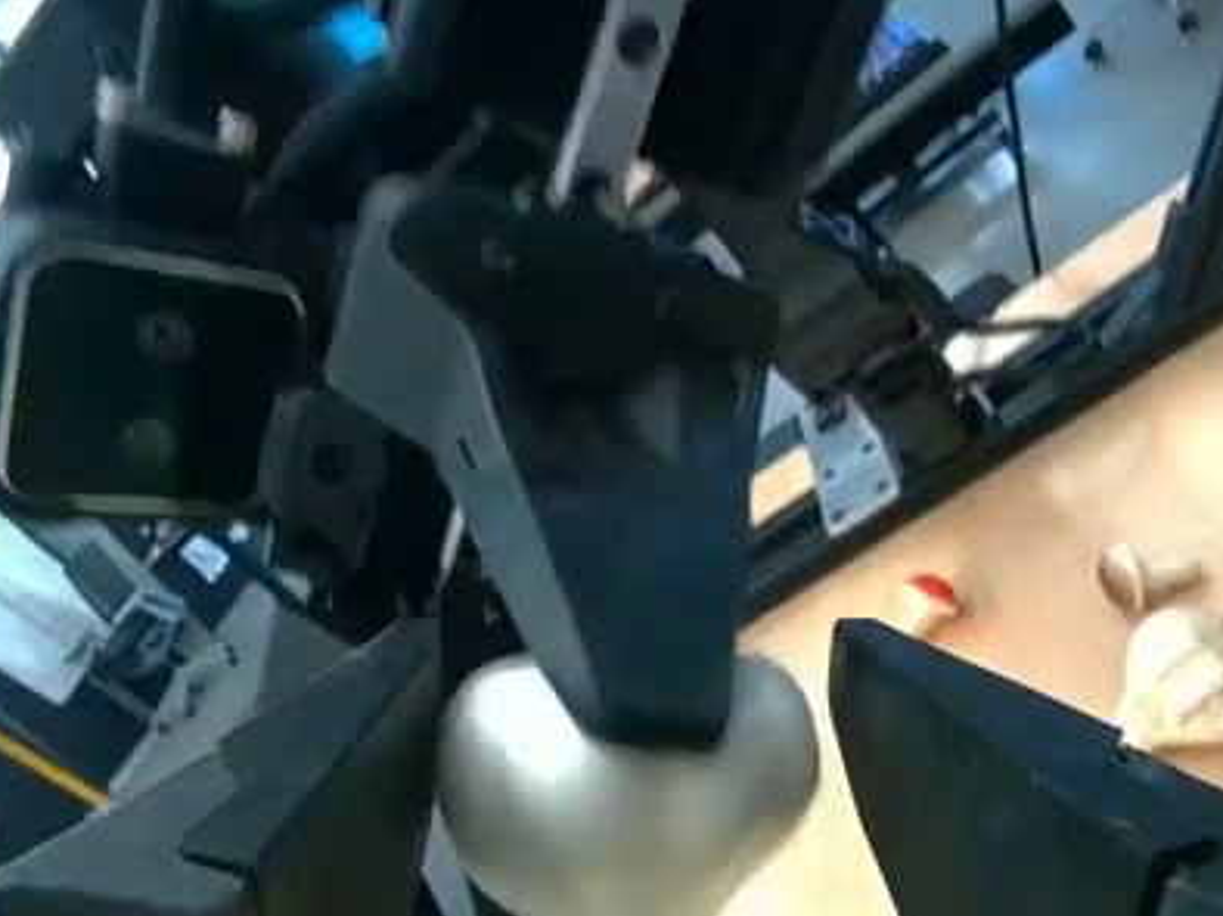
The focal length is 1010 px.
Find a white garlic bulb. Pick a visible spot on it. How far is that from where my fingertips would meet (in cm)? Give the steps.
Where the fingertips would meet: at (657, 667), depth: about 11.0 cm
White garlic bulb: at (1193, 669), depth: about 34.0 cm
Forward = object depth - fingertip depth = 34.0 - 11.0 = 23.0 cm
Right of the fingertips: about 20.4 cm
Down from the fingertips: about 4.1 cm
Distance = sqrt(forward^2 + right^2 + down^2) = sqrt(23.0^2 + 20.4^2 + 4.1^2) = 31.0 cm
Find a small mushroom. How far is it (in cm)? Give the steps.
Pixel: (1146, 579)
Opposite edges: (1095, 572), (1180, 592)
Apparent span = sqrt((1180 - 1095)^2 + (592 - 572)^2) = 87 px
Physical span: about 3.4 cm
Distance from the camera = focal length * physical span / apparent span = 1010 * 3.4 / 87 = 39.5 cm
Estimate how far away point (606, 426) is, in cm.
12.3
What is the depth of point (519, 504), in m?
0.105
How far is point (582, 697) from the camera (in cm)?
8.9
